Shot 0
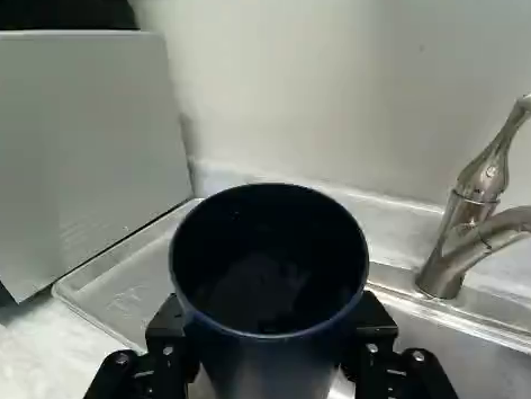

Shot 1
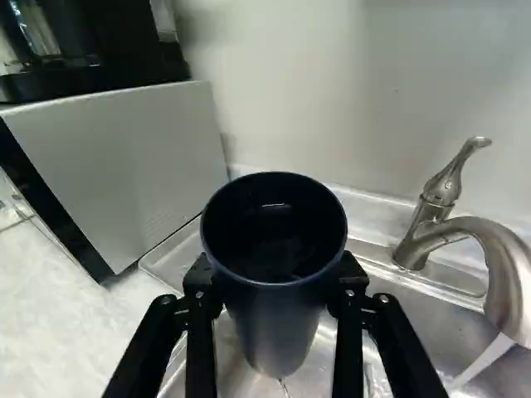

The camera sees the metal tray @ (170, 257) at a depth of 441 millimeters.
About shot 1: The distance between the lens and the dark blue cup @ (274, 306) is 96 millimeters.
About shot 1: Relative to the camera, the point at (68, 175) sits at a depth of 274 millimeters.
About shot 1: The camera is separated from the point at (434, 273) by 375 millimeters.
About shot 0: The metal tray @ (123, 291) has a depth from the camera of 388 millimeters.
